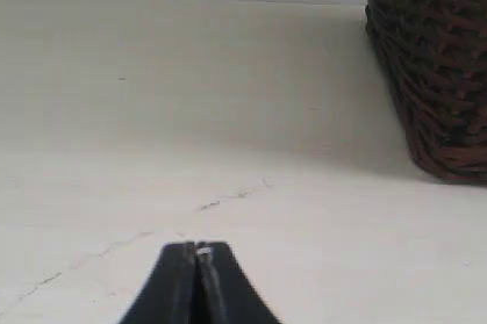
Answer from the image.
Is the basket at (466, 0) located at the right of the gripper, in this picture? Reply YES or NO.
YES
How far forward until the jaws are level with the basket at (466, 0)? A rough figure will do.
278 mm
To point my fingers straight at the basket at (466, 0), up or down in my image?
up
